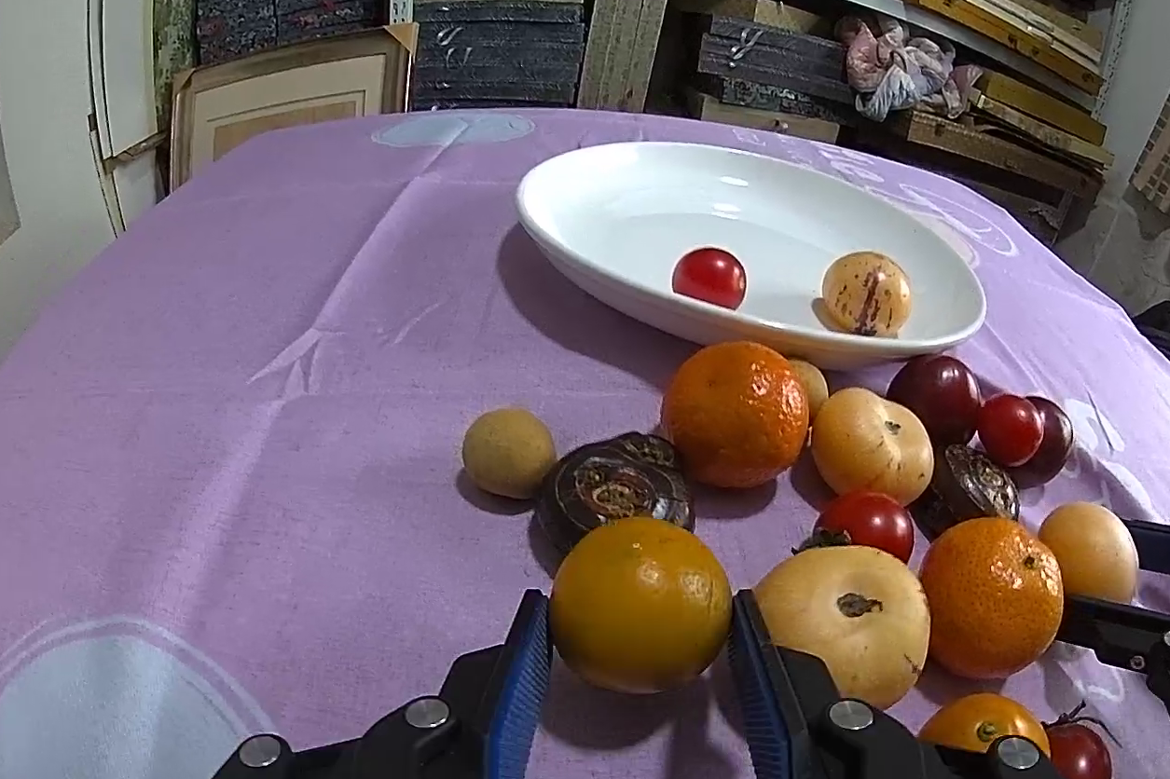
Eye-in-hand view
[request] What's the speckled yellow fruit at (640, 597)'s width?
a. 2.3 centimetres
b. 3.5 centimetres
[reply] b
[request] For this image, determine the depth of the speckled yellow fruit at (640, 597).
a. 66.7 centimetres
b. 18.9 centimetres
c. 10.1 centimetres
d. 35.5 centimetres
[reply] c
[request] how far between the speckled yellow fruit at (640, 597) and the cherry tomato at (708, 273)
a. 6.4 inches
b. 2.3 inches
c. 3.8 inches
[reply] a
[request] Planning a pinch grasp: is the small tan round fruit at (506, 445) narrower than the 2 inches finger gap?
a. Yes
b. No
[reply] a
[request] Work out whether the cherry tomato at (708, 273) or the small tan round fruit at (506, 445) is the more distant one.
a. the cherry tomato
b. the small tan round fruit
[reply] a
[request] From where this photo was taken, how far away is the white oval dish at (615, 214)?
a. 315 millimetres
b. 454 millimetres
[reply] a
